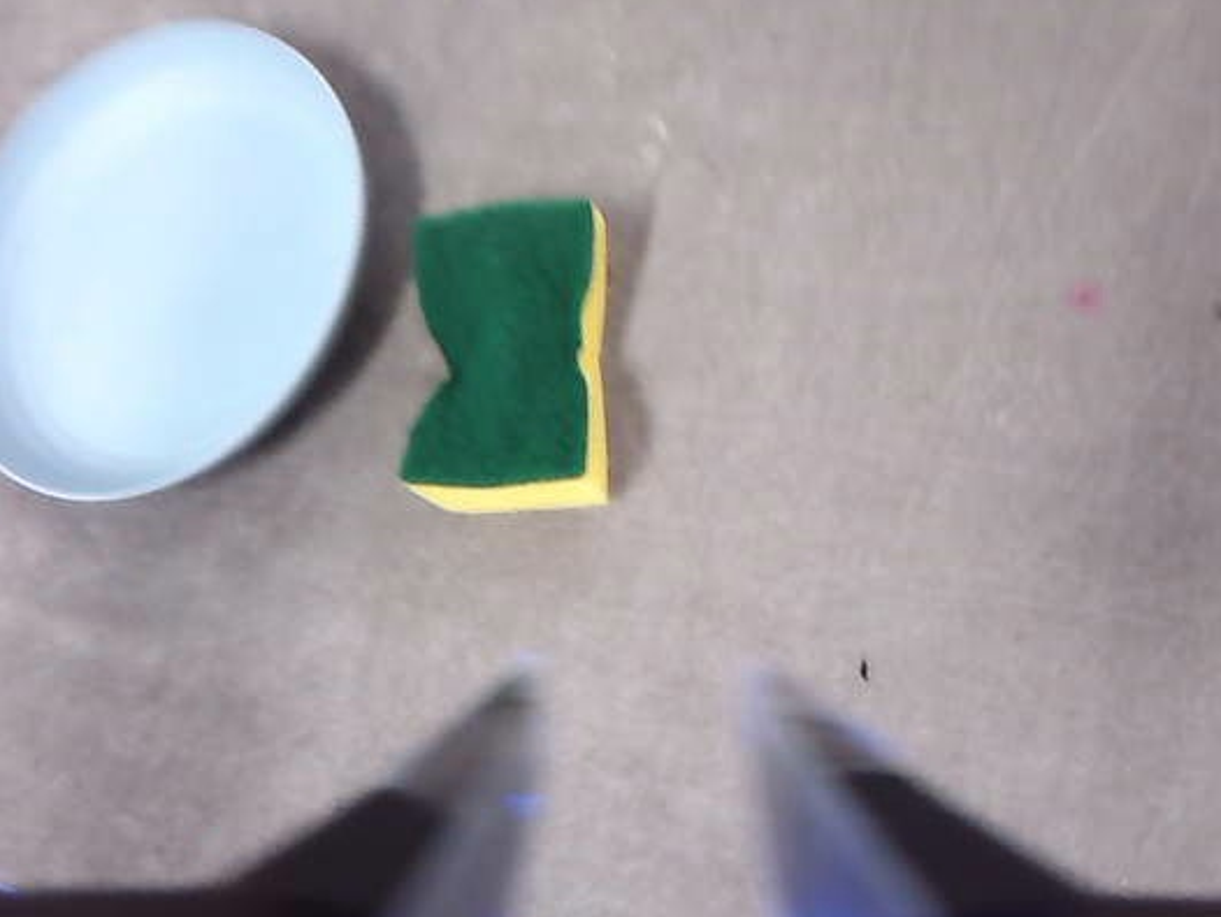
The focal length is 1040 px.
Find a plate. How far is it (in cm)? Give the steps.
Position in the image: (156, 247)
Edge pixels: (33, 486), (272, 37)
Span in pixels = sqrt((272 - 33)**2 + (486 - 37)**2) = 509 px
Actual span ~ 19.7 cm
Distance from the camera = focal length * actual span / span in pixels = 1040 * 19.7 / 509 = 40.3 cm
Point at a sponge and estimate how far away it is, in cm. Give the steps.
Position in the image: (514, 272)
Edge pixels: (504, 203), (504, 509)
Span in pixels = 509 - 203 = 306 px
Actual span ~ 10.4 cm
Distance from the camera = focal length * actual span / span in pixels = 1040 * 10.4 / 306 = 35.3 cm
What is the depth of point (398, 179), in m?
0.412
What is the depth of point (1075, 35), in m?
0.341
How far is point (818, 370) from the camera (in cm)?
34.4
